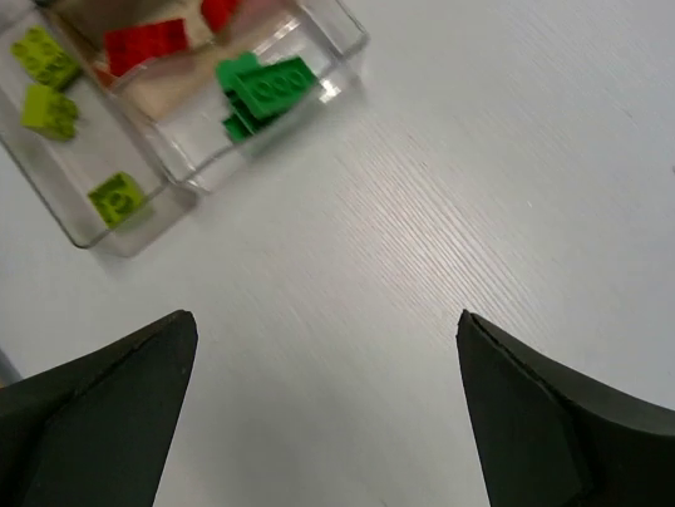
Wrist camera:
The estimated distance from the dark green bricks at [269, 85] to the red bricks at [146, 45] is 11.5 cm.
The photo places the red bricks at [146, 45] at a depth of 37.7 cm.
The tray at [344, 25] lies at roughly 37.1 cm from the camera.
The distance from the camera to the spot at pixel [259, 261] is 37.5 cm.
